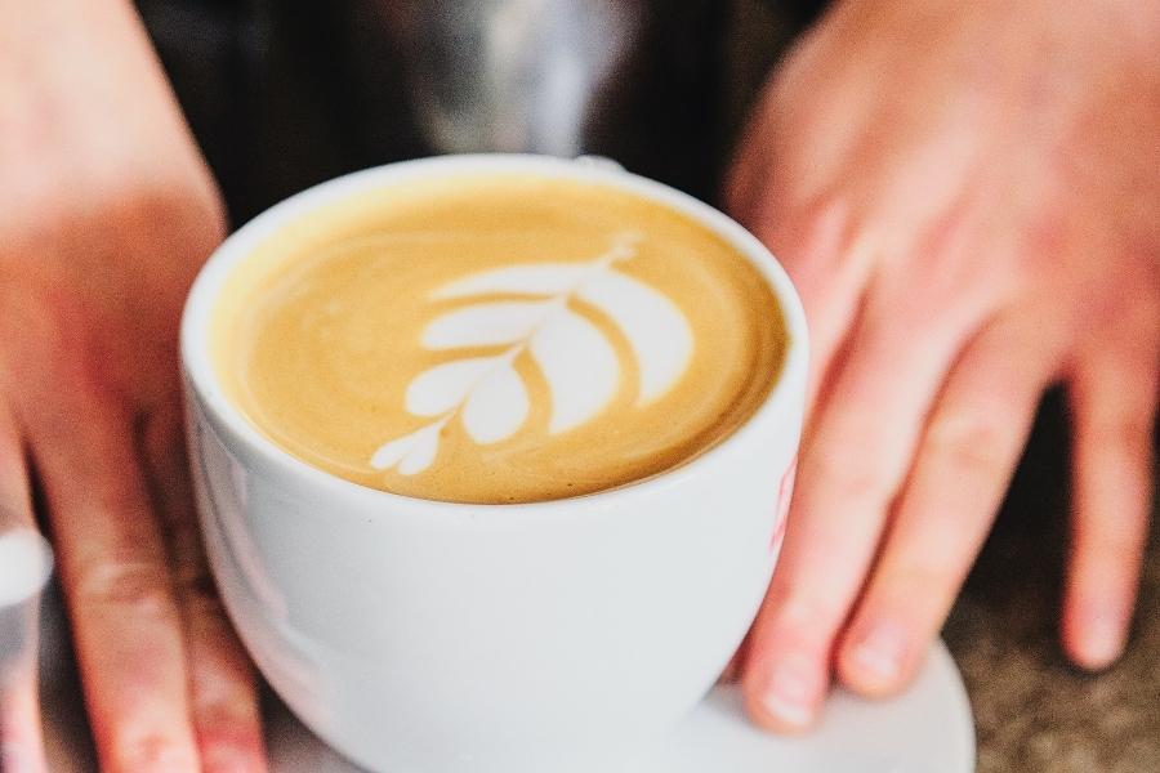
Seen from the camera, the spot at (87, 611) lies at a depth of 28.5 cm.
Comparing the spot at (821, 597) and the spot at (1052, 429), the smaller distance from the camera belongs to the spot at (821, 597).
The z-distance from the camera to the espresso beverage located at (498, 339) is 26.7 cm.
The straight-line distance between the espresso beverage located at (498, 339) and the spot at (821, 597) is 7.5 cm.
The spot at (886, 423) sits 32.1 cm from the camera.
